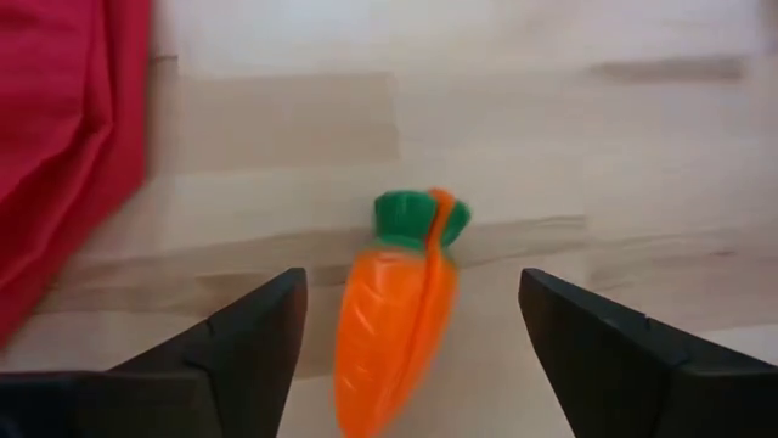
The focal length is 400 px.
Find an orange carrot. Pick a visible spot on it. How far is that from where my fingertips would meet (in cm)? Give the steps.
Where the fingertips would meet: at (424, 285), depth ≈ 10.9 cm
Orange carrot: at (395, 323), depth ≈ 12.2 cm
Forward = object depth - fingertip depth = 12.2 - 10.9 = 1.3 cm
Right of the fingertips ≈ -0.8 cm
Down from the fingertips ≈ 1.4 cm
Distance = sqrt(forward^2 + right^2 + down^2) = sqrt(1.3^2 + (-0.8)^2 + 1.4^2) = 2.1 cm
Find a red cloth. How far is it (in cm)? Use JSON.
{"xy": [61, 145], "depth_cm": 14.5}
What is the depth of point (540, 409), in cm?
16.0
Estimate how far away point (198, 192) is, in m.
0.17
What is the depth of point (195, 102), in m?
0.17
